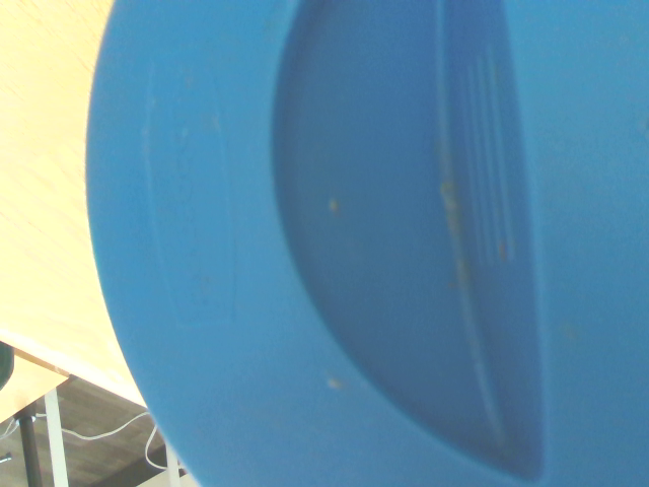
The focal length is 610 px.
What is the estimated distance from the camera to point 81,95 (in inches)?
12.83

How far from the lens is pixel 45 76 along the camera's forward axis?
1.017 feet

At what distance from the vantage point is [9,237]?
1.236 ft

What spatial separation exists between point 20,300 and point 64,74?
18.5 centimetres

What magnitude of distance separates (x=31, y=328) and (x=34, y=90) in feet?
0.681

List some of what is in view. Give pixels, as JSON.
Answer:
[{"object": "blue lid", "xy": [355, 245]}]

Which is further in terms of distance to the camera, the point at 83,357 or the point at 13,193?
the point at 83,357

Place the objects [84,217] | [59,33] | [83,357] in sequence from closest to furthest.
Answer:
[59,33] < [84,217] < [83,357]

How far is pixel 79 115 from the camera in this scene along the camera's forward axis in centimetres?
33.4

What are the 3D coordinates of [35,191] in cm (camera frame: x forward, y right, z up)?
(35.9, -16.8, 2.7)

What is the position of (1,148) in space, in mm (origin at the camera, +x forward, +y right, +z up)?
(330, -172, 48)

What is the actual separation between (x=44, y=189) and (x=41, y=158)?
0.91 inches

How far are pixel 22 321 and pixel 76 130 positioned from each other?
0.574 feet

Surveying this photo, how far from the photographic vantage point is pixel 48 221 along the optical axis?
379mm

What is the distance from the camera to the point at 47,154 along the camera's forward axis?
34.4 cm

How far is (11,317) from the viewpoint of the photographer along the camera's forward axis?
43.6 centimetres

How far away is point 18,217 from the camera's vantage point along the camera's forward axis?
368 millimetres

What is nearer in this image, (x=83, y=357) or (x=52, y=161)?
(x=52, y=161)
